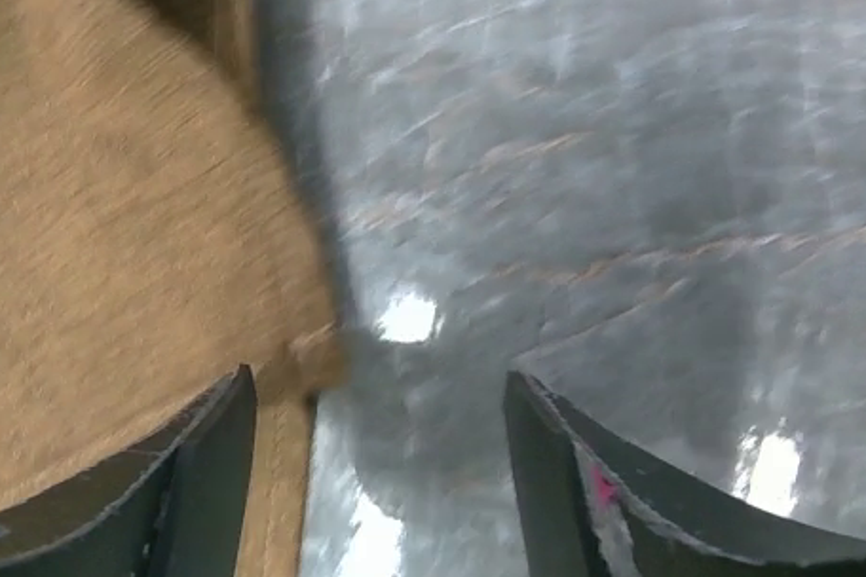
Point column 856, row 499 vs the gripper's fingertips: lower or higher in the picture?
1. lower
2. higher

1

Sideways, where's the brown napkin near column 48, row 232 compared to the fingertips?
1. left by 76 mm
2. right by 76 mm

1

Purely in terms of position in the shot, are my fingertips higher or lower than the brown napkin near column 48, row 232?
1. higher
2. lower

2

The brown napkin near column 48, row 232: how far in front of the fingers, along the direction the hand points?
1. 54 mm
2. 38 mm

2

